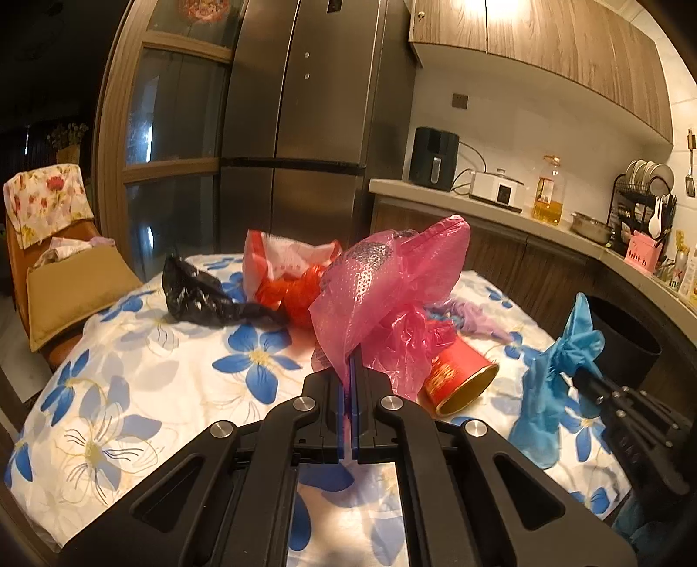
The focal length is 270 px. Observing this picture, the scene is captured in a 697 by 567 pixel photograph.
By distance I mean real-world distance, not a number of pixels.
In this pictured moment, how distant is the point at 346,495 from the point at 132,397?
0.194 meters

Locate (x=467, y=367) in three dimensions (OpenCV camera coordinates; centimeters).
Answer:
(10.7, 7.3, 21.5)

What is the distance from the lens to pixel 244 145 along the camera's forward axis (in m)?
1.011

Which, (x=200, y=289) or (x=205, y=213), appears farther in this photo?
(x=205, y=213)

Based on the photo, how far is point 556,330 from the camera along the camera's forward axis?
0.883 meters

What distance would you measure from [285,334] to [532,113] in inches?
65.80

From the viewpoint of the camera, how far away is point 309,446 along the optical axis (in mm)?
66

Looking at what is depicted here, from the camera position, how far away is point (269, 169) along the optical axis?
100.6cm

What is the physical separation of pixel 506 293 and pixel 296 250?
90.8 centimetres

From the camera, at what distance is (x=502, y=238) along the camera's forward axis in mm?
876

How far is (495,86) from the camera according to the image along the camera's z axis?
1.034 metres

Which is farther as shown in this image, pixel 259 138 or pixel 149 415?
pixel 259 138

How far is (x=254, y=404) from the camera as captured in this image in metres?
0.201

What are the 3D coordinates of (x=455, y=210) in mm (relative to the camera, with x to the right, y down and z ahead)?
(396, -275, 902)

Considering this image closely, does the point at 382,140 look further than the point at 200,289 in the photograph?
Yes

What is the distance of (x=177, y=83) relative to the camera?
755mm

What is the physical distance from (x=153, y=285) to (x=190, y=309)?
17.3cm

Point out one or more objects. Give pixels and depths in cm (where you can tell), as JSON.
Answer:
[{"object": "red paper cup", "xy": [462, 384], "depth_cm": 20.2}, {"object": "pink plastic bag", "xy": [388, 284], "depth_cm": 12.0}, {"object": "cushion", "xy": [74, 288]}, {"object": "tall fridge", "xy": [305, 118], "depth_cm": 86.4}, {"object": "flowered tablecloth", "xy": [144, 384], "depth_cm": 18.1}, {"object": "oil bottle", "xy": [549, 192], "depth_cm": 97.3}]
